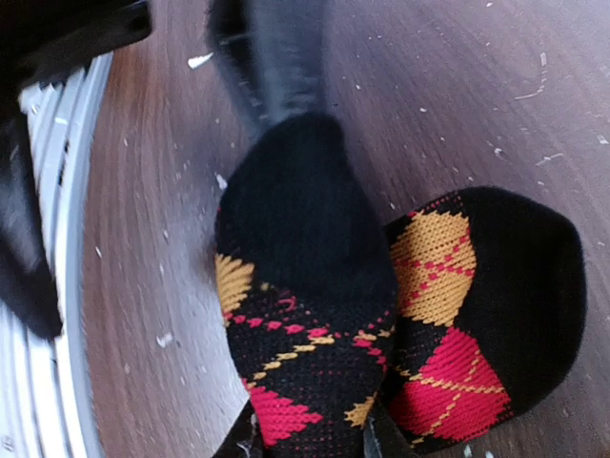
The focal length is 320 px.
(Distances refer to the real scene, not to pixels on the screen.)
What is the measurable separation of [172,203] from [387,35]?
0.15 meters

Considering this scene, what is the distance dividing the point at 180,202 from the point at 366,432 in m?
0.12

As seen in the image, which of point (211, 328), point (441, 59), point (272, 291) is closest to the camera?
point (272, 291)

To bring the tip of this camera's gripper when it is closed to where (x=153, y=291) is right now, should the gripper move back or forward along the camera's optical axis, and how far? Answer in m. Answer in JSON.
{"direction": "forward", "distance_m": 0.040}

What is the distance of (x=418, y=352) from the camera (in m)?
0.08

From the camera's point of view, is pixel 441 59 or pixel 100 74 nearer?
pixel 441 59

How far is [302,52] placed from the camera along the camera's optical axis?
56 millimetres

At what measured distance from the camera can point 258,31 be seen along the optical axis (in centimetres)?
5.3

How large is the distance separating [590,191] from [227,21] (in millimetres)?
155

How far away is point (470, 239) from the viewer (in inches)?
3.26

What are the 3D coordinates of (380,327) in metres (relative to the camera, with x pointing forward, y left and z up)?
(0.065, -0.015, -0.021)

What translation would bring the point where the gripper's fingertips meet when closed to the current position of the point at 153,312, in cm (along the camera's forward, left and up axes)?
(3.7, 7.0, 1.7)

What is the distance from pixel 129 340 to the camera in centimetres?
12.7

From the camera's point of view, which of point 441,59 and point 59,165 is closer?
point 441,59

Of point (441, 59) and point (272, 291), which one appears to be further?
point (441, 59)

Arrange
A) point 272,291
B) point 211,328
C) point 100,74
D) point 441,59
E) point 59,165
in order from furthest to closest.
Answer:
point 100,74, point 59,165, point 441,59, point 211,328, point 272,291

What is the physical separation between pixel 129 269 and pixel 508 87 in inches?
8.13

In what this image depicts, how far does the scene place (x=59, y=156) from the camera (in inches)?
7.43

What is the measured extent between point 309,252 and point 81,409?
0.16 m

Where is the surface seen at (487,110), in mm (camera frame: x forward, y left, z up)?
(128, -82, 54)

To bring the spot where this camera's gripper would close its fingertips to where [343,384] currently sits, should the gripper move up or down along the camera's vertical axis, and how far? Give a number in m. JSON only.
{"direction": "up", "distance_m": 0.023}

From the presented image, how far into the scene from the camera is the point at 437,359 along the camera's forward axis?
2.95 inches

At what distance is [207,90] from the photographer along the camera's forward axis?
0.17 m

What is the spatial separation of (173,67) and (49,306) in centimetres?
18.3

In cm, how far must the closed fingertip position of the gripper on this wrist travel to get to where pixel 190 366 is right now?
5.6

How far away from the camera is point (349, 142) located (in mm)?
136

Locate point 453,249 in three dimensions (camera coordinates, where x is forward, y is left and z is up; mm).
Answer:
(83, -39, -6)
